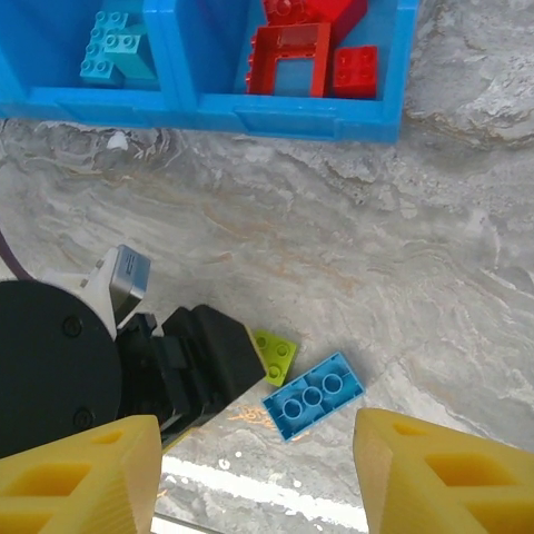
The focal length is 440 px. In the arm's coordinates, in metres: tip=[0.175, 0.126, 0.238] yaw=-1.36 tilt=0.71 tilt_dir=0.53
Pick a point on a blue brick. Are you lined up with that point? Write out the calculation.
Blue brick: pixel (312, 394)
Spot straight below the gripper: (337, 385)
Gap right in the image: about -0.018 m
Gap up in the image: about -0.005 m
Image right, in the arm's axes = (cos(yaw), sin(yaw)) = (cos(-1.36), sin(-1.36)) = (0.209, -0.978)
Image up, in the arm's axes = (-sin(yaw), cos(yaw)) = (0.978, 0.209)
Move = gap right * image right + gap up * image up = -0.018 * (0.209, -0.978) + (-0.005) * (0.978, 0.209) = (-0.009, 0.017) m
New position = tip + move = (0.175, 0.126) + (-0.009, 0.017) = (0.166, 0.143) m
Length of the move = sqrt((-0.009)^2 + 0.017^2) = 0.019 m
Lined up (within 0.02 m)? 0.019 < 0.02, so yes
